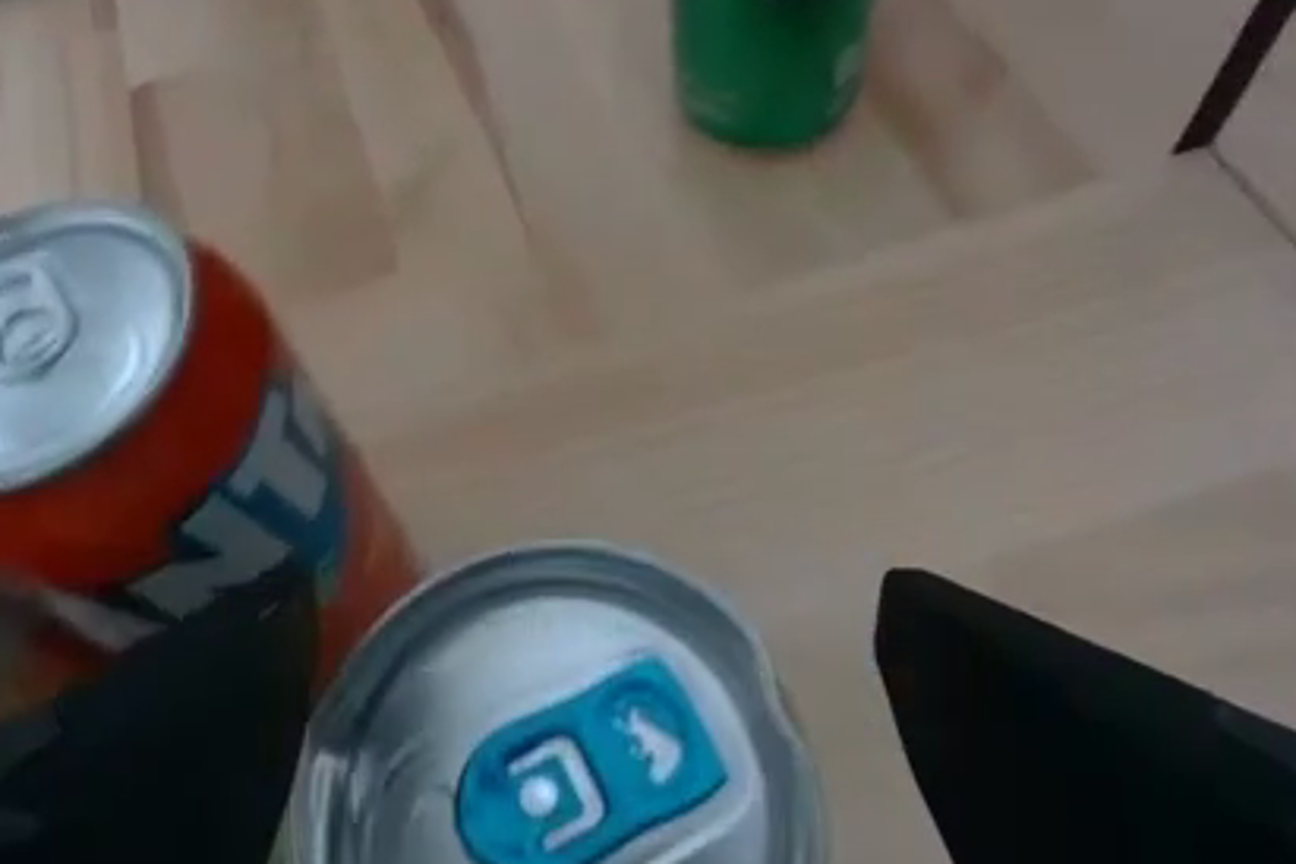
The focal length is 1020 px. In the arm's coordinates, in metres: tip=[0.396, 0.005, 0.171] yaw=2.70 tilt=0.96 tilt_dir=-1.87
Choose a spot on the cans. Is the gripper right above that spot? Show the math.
Cans: at (559, 780)
Where the gripper would land: (612, 618)
Error right in the picture ≈ -0.006 m
Error up in the picture ≈ -0.017 m
Picture right, in the arm's axes = (cos(yaw), sin(yaw)) = (cos(2.70), sin(2.70)) = (-0.904, 0.427)
Picture up, in the arm's axes = (-sin(yaw), cos(yaw)) = (-0.427, -0.904)
Move = error right * picture right + error up * picture up = -0.006 * (-0.904, 0.427) + (-0.017) * (-0.427, -0.904) = (0.013, 0.013) m
Target = tip + move = (0.396, 0.005) + (0.013, 0.013) = (0.409, 0.018) m
Length of the move = sqrt(0.013^2 + 0.013^2) = 0.018 m
Lined up (within 0.02 m)? 0.018 < 0.02, so yes
